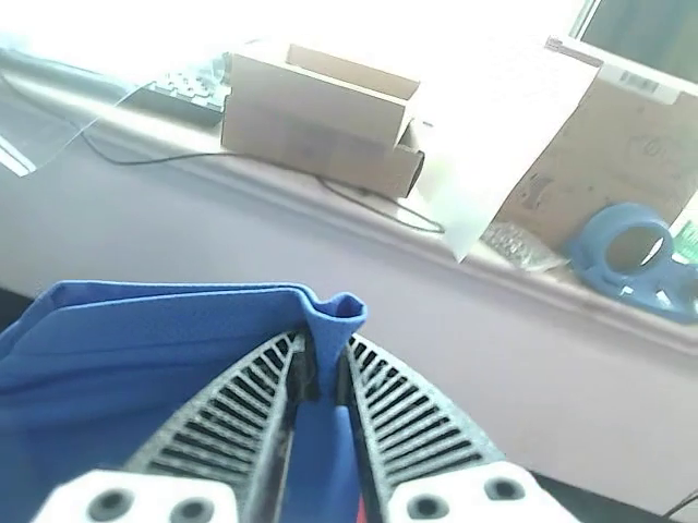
Operator: Which object, the point at x=275, y=436 or the blue tape holder at x=633, y=255, has more distance to the camera?
Robot: blue tape holder at x=633, y=255
Operator: Looking at this photo, what's the depth of the point at x=532, y=65? Use centimeters. Just the number.
Robot: 45.0
Operator: The point at x=37, y=187 — depth? Use centimeters. Just the number.
Robot: 53.6
Operator: Could you estimate how far the point at x=585, y=394 is from the camera? Use centimeters. Just the number.
Robot: 56.3
